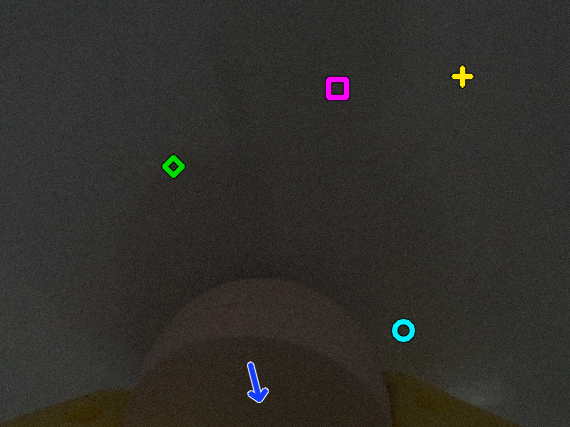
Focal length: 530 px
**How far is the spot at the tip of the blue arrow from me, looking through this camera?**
Estimated at 6.9 centimeters.

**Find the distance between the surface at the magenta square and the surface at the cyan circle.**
Around 4.6 centimeters.

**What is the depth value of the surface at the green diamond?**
9.2 centimeters from the camera.

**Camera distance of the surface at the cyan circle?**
About 10.1 centimeters.

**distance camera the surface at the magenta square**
8.7 centimeters from the camera.

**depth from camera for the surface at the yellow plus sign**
I'd say 8.6 centimeters.

